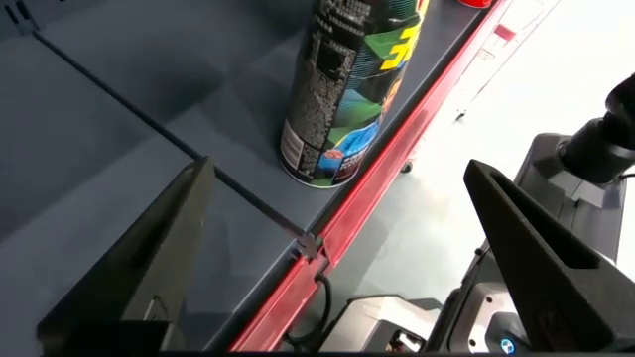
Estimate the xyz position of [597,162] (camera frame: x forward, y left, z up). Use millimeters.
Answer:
(458, -396, 32)

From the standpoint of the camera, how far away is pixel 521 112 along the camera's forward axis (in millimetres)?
1751

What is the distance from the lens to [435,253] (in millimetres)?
1278

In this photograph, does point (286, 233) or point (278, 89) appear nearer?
point (286, 233)

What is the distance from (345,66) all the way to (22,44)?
0.929ft

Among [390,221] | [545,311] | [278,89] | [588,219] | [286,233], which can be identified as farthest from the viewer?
[390,221]

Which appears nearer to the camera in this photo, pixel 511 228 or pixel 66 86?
pixel 511 228

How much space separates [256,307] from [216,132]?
13.6 cm

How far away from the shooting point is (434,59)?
1.161ft

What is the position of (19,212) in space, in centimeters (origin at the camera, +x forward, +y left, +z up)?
(20.1, 18.3, -1.7)

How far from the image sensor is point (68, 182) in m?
0.216

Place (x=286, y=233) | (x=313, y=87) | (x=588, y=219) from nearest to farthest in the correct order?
(x=313, y=87) → (x=286, y=233) → (x=588, y=219)

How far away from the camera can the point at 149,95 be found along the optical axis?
26.3 centimetres

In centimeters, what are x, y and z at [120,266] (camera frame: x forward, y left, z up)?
(7.7, 4.6, -1.9)

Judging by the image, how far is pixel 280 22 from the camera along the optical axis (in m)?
0.341

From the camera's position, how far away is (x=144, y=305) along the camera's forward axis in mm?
74

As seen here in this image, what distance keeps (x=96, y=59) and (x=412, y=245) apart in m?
1.206

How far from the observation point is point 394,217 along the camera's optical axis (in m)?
1.345

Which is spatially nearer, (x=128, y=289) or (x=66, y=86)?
(x=128, y=289)

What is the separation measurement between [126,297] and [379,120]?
0.545 ft

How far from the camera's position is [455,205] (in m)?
1.424

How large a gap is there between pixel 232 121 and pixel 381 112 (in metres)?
0.129

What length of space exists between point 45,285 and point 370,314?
82.9 cm
